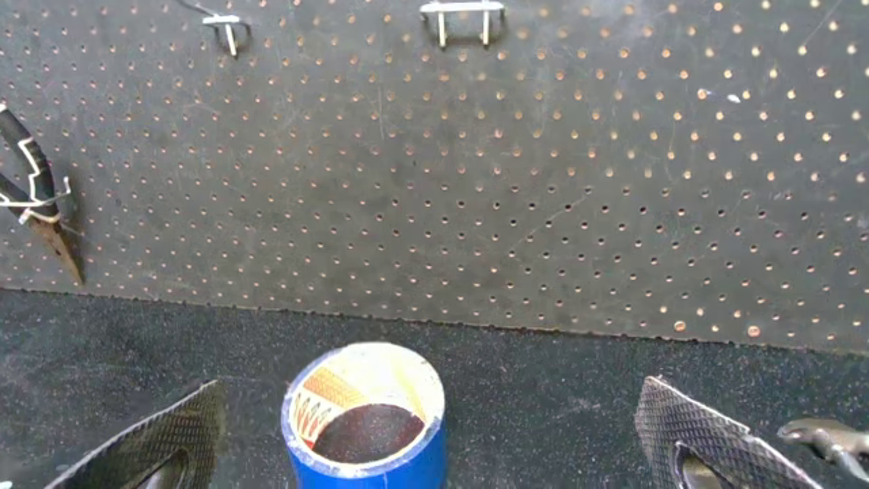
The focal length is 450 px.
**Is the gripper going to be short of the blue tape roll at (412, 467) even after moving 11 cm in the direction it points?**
Nope

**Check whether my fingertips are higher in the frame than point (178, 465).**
Yep

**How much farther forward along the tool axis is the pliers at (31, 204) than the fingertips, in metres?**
Approx. 0.259 m

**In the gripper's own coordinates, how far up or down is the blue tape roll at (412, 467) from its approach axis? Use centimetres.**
Down by 11.6 cm

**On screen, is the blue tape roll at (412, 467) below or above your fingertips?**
Below

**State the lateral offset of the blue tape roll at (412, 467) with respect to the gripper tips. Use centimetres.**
Left by 1.1 cm

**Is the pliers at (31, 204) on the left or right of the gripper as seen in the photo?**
Left

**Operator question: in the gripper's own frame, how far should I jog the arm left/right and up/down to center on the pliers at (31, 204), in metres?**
Left by 0.336 m / down by 0.067 m

